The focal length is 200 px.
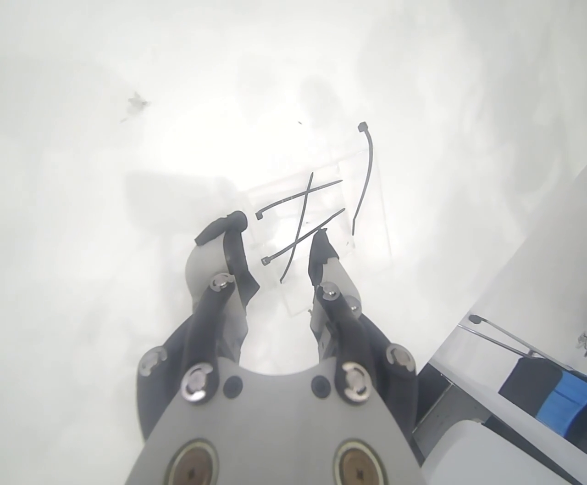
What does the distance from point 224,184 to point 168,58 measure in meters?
0.079

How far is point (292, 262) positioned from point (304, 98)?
13.1cm

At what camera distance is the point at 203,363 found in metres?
0.062

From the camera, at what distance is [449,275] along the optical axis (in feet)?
0.845

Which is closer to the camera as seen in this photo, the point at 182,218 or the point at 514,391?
the point at 182,218

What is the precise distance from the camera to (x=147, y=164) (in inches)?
5.31

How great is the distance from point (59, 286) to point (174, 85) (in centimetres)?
15.1

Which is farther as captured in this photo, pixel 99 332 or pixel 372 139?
pixel 372 139

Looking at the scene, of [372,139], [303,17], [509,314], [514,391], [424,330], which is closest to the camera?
[303,17]

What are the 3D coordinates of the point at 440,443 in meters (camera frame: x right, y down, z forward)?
(0.235, 0.301, 0.304)

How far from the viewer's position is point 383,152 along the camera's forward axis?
188mm

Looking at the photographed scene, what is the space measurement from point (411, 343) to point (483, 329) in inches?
76.13

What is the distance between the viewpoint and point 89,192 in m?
0.129

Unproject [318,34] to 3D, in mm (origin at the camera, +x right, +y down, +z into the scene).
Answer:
(26, -150, 149)

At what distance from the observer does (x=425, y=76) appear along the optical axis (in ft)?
0.599

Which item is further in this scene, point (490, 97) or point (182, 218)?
point (490, 97)

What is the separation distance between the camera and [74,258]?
13.4cm

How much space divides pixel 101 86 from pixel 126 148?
0.034 meters

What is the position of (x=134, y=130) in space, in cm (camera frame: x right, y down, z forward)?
(-9.3, -6.9, 12.9)

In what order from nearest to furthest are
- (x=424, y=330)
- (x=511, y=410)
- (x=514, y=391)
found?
(x=424, y=330) → (x=511, y=410) → (x=514, y=391)

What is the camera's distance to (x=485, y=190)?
0.788 feet

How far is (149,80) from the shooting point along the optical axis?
12.5 centimetres

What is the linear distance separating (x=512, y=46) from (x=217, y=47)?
0.939 ft
